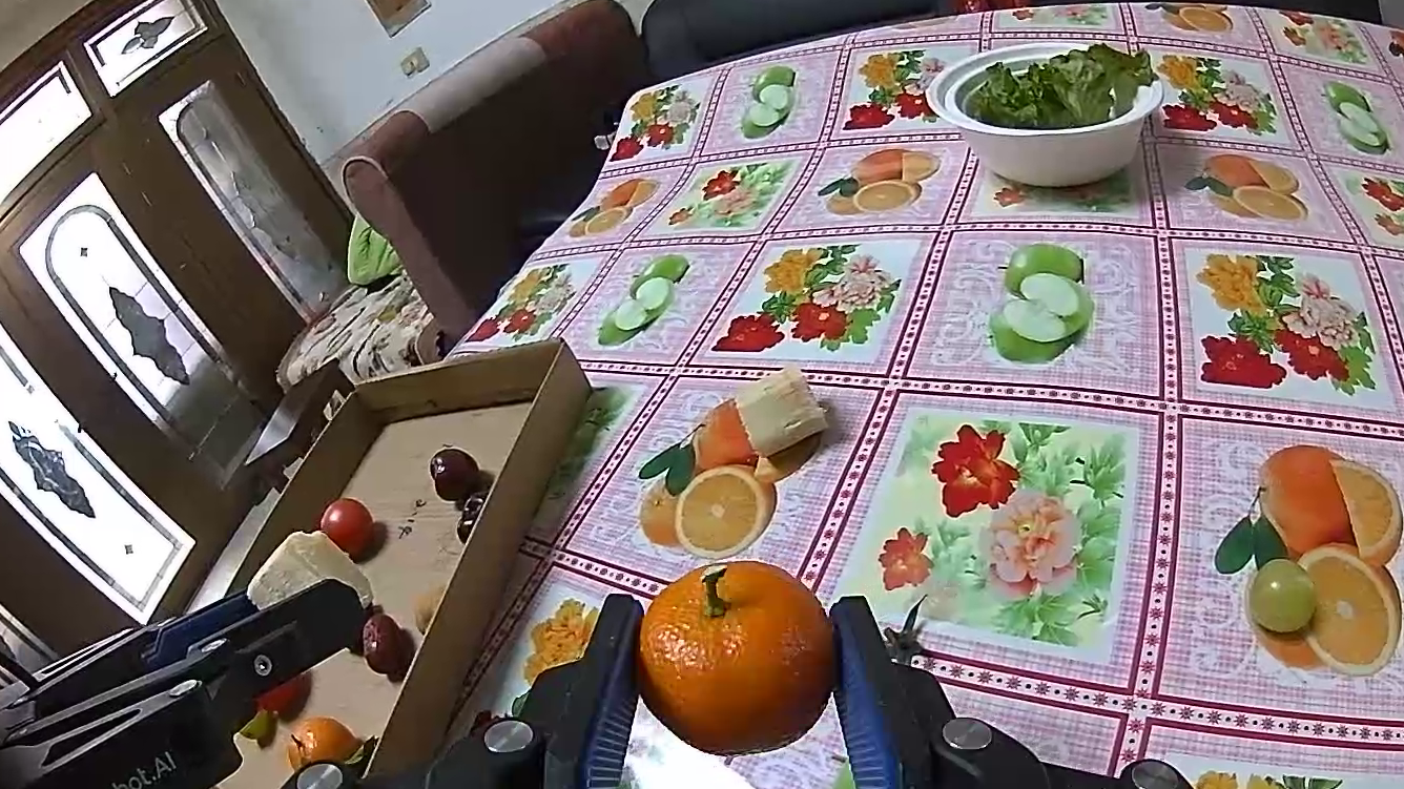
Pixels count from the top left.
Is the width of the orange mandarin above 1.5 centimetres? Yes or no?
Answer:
yes
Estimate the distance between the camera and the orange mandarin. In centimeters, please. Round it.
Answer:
10 centimetres
